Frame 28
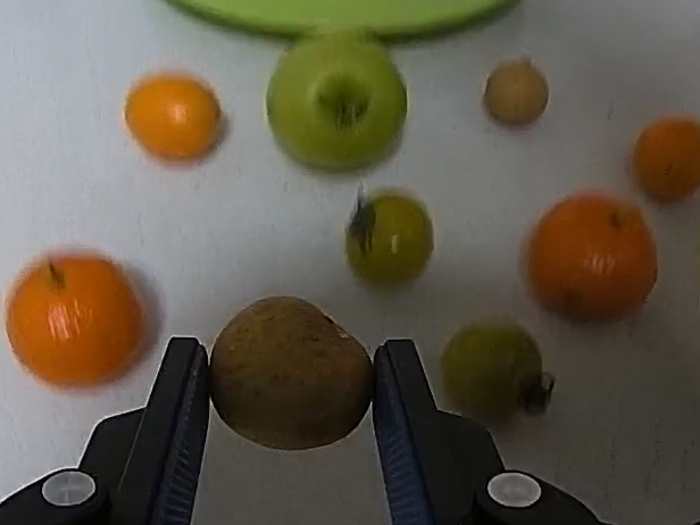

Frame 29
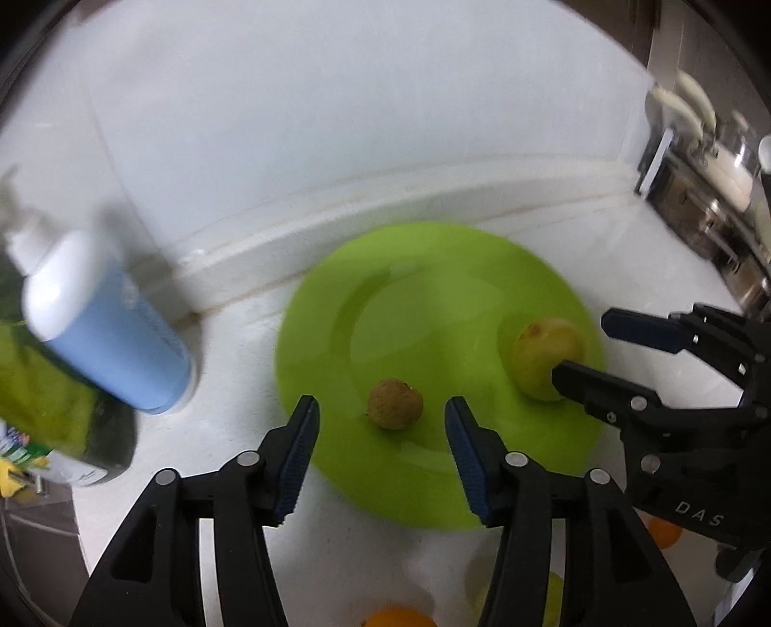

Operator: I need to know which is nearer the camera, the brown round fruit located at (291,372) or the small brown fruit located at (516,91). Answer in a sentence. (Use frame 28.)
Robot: Between the small brown fruit located at (516,91) and the brown round fruit located at (291,372), the nearer to the camera turns out to be the brown round fruit.
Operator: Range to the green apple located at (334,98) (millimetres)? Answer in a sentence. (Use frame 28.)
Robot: The depth of the green apple located at (334,98) is 234 millimetres.
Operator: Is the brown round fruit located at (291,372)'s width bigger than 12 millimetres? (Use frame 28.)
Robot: yes
